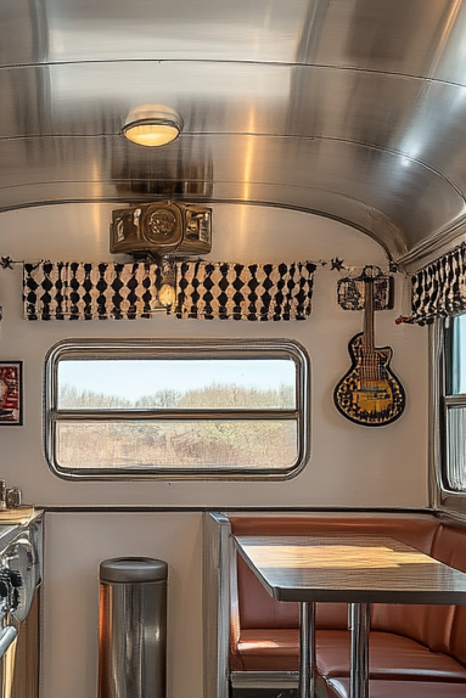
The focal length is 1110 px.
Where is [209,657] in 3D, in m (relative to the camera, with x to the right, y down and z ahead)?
(-0.11, 1.53, 5.38)

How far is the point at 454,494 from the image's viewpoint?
553cm

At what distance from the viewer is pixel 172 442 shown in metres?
5.93

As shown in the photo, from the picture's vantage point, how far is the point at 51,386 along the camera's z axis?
589 cm

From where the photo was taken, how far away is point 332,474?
5.92 metres

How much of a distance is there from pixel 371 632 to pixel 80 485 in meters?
1.70

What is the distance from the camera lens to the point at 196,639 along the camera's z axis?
5.68 meters

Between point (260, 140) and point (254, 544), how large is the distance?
5.59ft

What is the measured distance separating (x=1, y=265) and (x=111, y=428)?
1.03 m

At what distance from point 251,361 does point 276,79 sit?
7.25 feet

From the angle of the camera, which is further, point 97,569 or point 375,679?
point 97,569

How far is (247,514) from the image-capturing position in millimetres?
5745

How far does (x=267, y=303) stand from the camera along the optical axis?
592cm

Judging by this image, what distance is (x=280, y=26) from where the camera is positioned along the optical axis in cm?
349

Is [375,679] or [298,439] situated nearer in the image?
[375,679]

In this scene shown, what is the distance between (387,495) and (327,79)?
8.59ft

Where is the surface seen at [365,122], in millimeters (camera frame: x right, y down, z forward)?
(503, -858, 4467)

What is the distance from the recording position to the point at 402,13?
3354mm

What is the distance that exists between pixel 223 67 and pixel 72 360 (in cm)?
244

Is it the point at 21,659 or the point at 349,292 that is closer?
the point at 21,659

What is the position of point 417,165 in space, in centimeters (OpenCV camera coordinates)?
(77, -76, 490)
